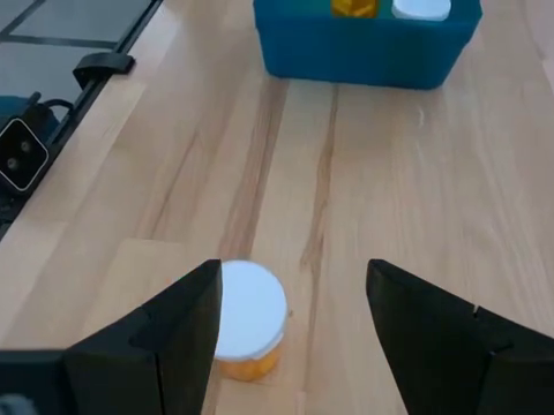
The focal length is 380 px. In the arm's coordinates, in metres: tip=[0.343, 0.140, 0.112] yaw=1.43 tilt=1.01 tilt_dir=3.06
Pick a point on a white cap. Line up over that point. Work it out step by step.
White cap: pixel (254, 300)
Spot straight below the gripper: (297, 376)
Error right in the image ≈ -0.018 m
Error up in the image ≈ 0.018 m
Image right, in the arm's axes = (cos(yaw), sin(yaw)) = (cos(1.43), sin(1.43)) = (0.140, 0.990)
Image up, in the arm's axes = (-sin(yaw), cos(yaw)) = (-0.990, 0.140)
Move = error right * image right + error up * image up = -0.018 * (0.140, 0.990) + 0.018 * (-0.990, 0.140) = (-0.020, -0.015) m
Goal = tip + move = (0.343, 0.140) + (-0.020, -0.015) = (0.323, 0.125) m
Length of the move = sqrt((-0.020)^2 + (-0.015)^2) = 0.025 m
Lined up before the move (within 0.02 m)? 0.025 >= 0.02, so no
